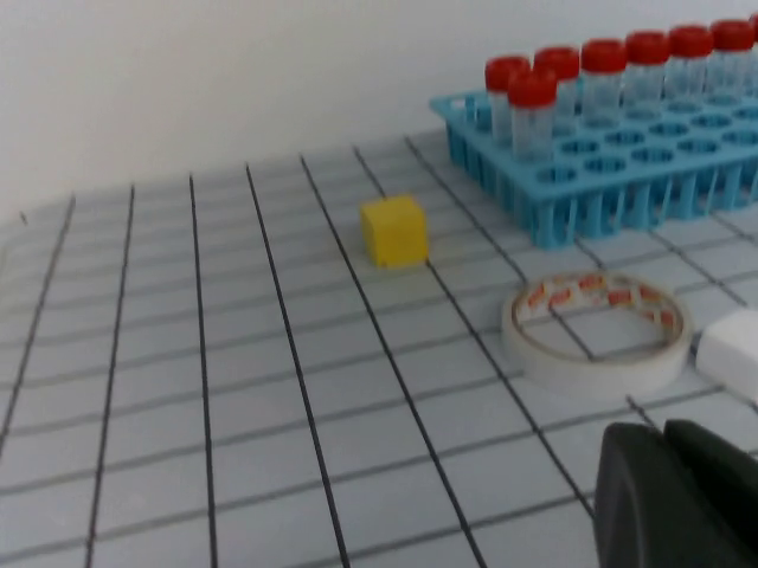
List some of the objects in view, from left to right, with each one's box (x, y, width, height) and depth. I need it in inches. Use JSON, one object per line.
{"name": "yellow cube", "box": [361, 195, 68, 72], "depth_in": 18.3}
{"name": "blue tube rack", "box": [430, 91, 328, 157], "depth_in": 18.2}
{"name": "white ring", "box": [502, 272, 191, 127], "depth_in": 13.8}
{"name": "white plastic block", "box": [695, 309, 63, 93], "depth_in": 13.5}

